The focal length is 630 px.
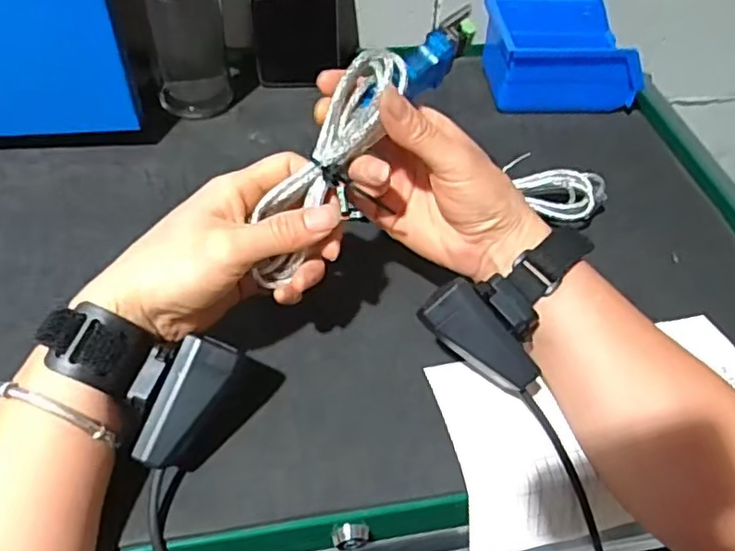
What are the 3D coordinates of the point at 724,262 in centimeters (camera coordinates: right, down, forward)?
(27.5, -1.0, 47.4)

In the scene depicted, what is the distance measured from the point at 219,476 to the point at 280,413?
50 millimetres

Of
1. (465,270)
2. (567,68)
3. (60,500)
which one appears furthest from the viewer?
(567,68)

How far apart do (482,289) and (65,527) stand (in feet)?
0.769

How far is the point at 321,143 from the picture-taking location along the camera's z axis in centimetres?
34.8

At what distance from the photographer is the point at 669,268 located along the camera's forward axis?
1.551 ft

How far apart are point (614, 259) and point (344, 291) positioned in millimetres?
217

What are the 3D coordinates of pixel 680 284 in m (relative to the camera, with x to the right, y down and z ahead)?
(0.235, 0.007, 0.463)

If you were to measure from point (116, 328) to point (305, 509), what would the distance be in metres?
0.136

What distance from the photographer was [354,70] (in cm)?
34.1

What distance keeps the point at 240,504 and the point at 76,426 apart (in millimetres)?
95

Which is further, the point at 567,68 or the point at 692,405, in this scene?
the point at 567,68

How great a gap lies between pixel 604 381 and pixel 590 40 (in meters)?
0.426

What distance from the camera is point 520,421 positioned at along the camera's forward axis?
1.200ft

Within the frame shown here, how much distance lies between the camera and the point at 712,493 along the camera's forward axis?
0.986ft

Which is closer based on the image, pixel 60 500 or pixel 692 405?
pixel 60 500

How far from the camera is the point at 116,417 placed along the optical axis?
31.3 centimetres

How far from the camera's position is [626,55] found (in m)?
0.564

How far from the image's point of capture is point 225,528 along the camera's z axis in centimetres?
32.9

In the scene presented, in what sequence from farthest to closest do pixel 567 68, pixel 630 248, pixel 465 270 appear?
pixel 567 68 > pixel 630 248 > pixel 465 270

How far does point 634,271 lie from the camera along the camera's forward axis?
47.9 centimetres

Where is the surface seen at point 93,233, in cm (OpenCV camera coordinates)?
(-20.2, -3.1, 47.2)

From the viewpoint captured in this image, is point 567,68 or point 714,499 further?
point 567,68
